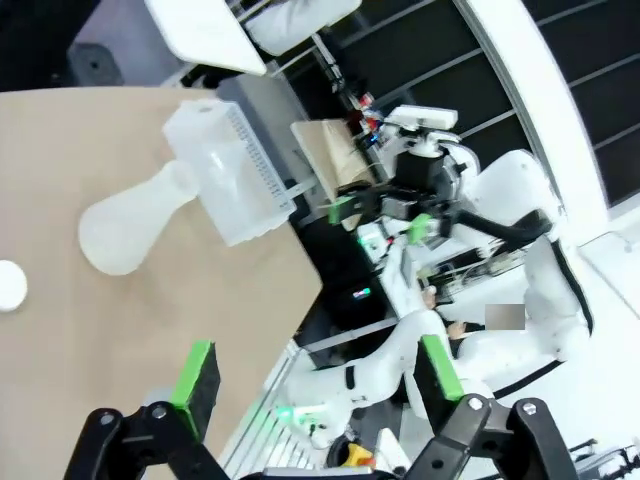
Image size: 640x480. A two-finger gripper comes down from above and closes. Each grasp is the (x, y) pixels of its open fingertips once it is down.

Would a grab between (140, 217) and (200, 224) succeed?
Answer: No

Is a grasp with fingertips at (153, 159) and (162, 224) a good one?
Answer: Yes

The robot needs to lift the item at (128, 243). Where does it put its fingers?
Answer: [[144, 168], [182, 221]]

